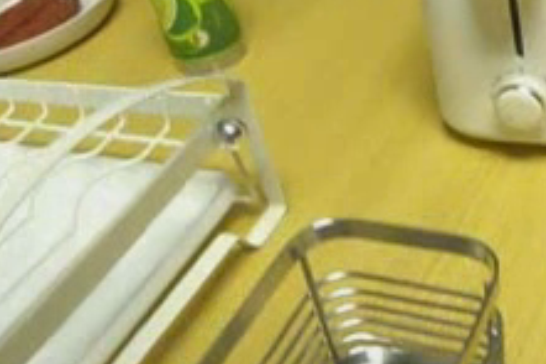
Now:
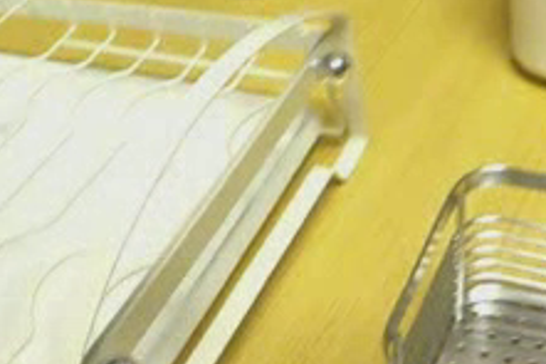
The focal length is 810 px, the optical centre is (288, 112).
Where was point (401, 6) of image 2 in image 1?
[340, 74]
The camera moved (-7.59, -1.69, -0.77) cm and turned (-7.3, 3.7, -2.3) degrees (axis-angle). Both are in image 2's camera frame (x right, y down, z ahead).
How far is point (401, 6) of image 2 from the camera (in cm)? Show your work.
Match in image 1: (340, 74)
Lens distortion: too large to triangulate
Estimated depth ~ 56.4 cm
